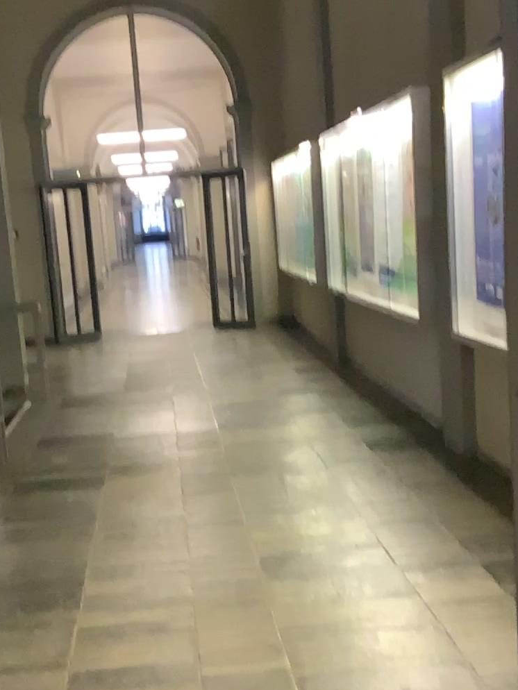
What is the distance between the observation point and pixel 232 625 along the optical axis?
4.02m

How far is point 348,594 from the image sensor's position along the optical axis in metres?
4.25

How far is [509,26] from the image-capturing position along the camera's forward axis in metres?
2.19

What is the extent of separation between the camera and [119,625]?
160 inches

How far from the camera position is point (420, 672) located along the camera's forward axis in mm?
3541

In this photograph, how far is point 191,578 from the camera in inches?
176

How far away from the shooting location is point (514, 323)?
2274mm

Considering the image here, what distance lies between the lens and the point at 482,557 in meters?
4.63
